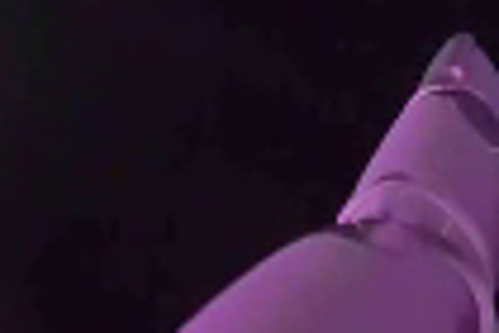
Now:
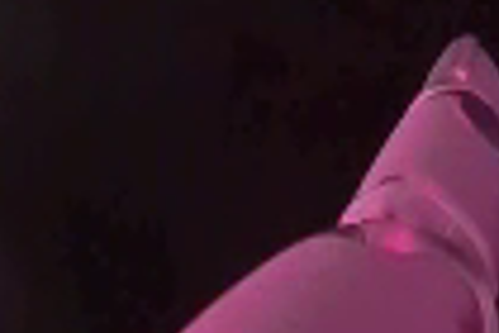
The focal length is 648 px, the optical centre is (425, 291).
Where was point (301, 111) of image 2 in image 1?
[282, 170]
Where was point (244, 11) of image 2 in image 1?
[229, 64]
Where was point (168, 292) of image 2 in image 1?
out of view
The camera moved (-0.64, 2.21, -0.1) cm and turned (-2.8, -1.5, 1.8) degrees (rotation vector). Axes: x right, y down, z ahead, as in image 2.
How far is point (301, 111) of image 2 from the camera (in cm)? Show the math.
In image 1: (282, 170)
Lens distortion: too large to triangulate
Estimated depth: about 69.8 cm
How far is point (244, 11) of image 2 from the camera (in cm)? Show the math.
In image 1: (229, 64)
Lens distortion: too large to triangulate
Estimated depth: about 73.2 cm
